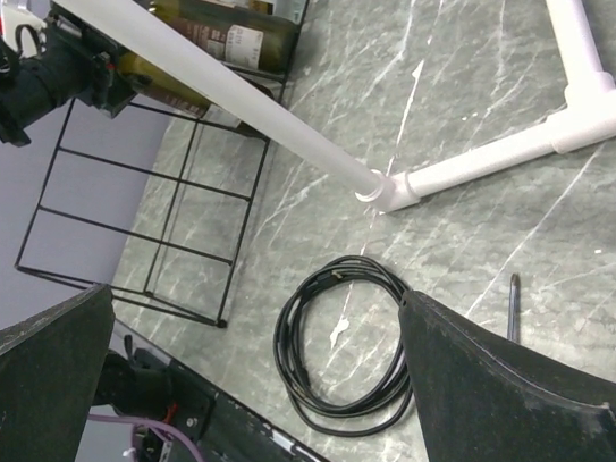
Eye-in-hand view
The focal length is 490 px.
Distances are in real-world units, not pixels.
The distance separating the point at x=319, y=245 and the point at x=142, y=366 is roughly thirteen inches.
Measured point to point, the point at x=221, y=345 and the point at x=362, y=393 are nine inches apart.
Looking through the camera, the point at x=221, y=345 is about twenty-five inches away.
